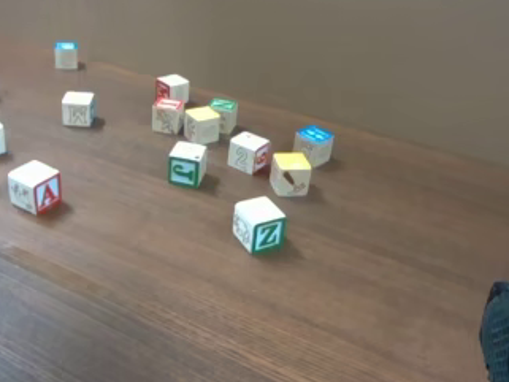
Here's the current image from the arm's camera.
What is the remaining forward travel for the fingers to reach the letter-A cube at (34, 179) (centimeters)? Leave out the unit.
28.2
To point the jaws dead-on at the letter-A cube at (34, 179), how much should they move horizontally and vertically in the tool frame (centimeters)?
left: 16.3, then down: 14.6
